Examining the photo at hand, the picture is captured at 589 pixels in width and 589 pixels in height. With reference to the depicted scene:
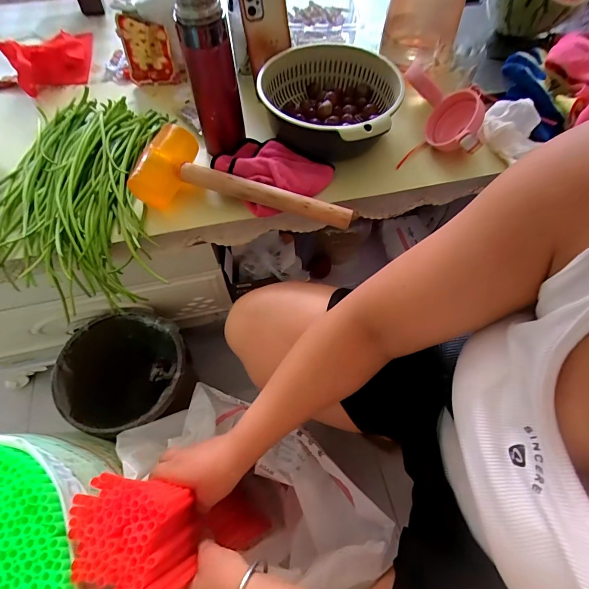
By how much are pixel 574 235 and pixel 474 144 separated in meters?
0.392

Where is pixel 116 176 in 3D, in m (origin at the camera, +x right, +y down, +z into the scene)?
(-0.261, -0.173, 0.499)

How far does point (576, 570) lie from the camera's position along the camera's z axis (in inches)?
8.17

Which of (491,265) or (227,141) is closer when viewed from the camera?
(491,265)

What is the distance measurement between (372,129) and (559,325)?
369 millimetres

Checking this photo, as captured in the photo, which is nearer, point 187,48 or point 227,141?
point 187,48

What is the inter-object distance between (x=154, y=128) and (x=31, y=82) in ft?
0.955

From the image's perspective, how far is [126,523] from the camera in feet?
1.000

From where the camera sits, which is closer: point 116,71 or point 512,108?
point 512,108

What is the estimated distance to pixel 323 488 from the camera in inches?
19.40

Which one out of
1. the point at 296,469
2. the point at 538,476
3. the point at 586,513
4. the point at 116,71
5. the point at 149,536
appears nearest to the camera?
the point at 586,513

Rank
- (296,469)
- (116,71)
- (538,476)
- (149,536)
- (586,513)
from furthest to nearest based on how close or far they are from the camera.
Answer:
(116,71)
(296,469)
(149,536)
(538,476)
(586,513)

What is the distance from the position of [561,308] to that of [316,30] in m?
0.784

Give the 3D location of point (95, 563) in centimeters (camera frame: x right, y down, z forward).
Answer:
(-17.0, 23.0, 29.2)

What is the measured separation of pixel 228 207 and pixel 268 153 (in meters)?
0.119

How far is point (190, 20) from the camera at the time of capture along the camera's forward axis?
406 mm

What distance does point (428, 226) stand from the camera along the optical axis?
852 millimetres

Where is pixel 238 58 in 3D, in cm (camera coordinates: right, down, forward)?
(-10.6, -44.8, 64.8)

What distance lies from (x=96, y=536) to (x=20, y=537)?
0.062 m

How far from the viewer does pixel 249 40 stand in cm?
58.8

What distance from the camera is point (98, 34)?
782 millimetres

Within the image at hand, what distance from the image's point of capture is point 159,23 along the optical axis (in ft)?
1.934

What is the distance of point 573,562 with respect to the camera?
0.211m
